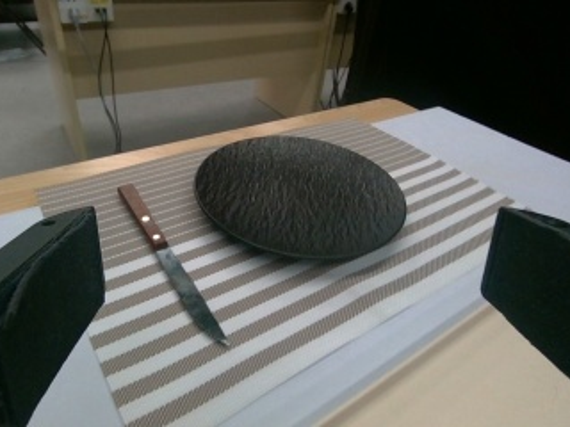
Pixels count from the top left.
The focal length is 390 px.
### What's the distance to the knife at (171, 264) from the camera position (mm)?
307 mm

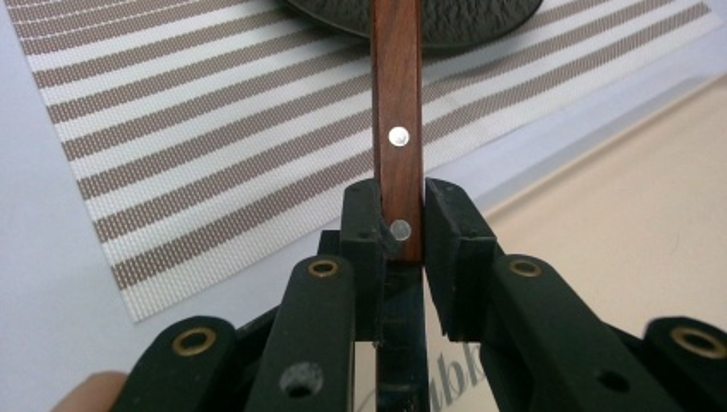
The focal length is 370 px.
### What's the distance to the spot at (282, 54) from the camera position (mm)?
212 mm

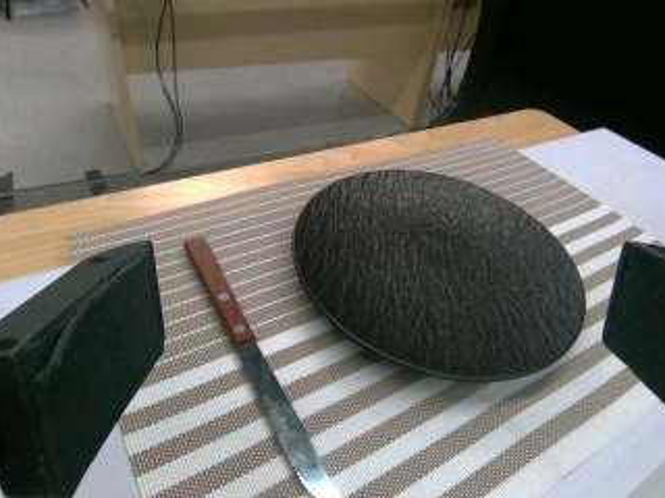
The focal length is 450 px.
### What's the distance to the spot at (562, 229) from the camera position (mm)?
403 mm

